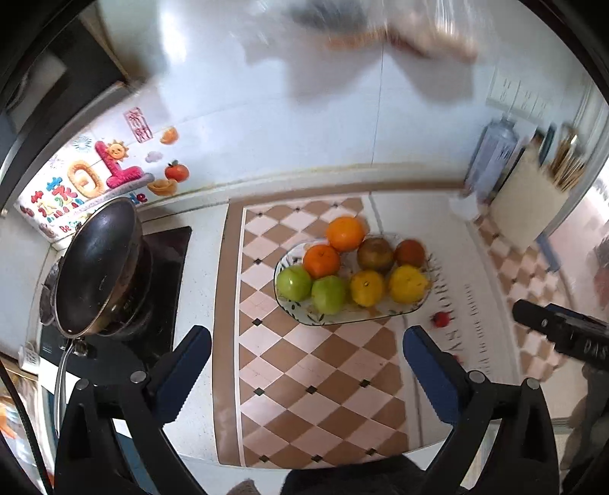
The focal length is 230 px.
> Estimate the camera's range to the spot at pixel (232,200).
About 531 mm.
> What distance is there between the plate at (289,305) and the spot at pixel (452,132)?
About 513 mm.
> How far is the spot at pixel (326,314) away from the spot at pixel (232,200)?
About 352 mm.
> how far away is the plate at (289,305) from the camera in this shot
About 375 mm.
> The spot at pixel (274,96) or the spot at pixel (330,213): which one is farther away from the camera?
The spot at pixel (330,213).
